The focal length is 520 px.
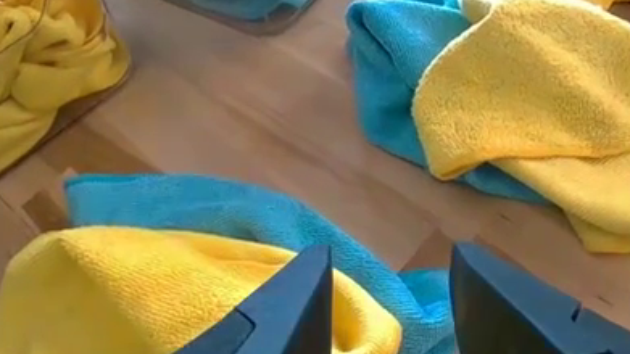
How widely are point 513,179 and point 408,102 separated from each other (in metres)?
0.083

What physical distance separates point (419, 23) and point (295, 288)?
0.924ft

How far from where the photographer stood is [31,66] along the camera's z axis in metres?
0.389

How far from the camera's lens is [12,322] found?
0.955ft

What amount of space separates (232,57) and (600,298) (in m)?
0.322

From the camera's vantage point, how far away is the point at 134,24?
494mm

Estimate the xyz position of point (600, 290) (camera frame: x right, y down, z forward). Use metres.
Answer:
(0.152, 0.061, 0.269)

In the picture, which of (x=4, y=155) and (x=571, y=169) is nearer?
(x=571, y=169)

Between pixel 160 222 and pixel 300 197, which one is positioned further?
pixel 300 197

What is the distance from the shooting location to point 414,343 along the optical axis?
0.246 m

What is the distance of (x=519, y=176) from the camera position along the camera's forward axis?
0.280 meters

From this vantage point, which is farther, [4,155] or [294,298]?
[4,155]

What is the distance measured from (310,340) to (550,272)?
0.800 ft

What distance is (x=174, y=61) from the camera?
17.78 inches

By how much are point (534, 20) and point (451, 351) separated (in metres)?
0.182

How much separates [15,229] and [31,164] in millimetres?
58

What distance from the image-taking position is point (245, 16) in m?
0.463

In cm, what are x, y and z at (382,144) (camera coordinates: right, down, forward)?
(4.6, -2.2, 34.6)

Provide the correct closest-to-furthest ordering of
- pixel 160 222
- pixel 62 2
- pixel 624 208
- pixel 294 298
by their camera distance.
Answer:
pixel 294 298 → pixel 624 208 → pixel 160 222 → pixel 62 2

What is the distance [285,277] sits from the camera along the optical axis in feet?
0.284

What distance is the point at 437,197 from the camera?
1.057 ft

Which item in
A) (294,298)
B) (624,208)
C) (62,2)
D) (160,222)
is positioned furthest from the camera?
(62,2)

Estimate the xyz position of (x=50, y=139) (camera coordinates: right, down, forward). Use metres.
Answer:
(-0.211, -0.030, 0.431)
